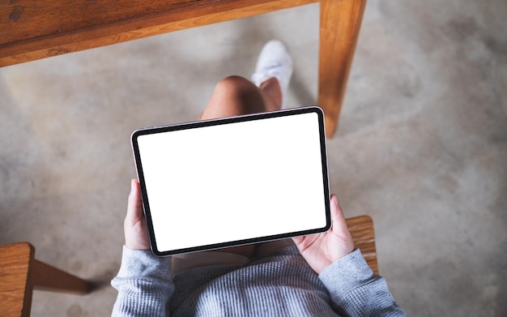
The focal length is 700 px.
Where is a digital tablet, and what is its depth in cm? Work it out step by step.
Pixel: (234, 180)
Edge pixels: (142, 193), (326, 165)
Span in the image = sqrt((326 - 142)^2 + (193 - 165)^2) = 186 px
Real span ≈ 25.8 cm
Distance = focal length * real span / span in the image = 700 * 25.8 / 186 = 97.1 cm
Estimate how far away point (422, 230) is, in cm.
138.3
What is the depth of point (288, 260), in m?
1.022
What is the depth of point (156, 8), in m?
1.018
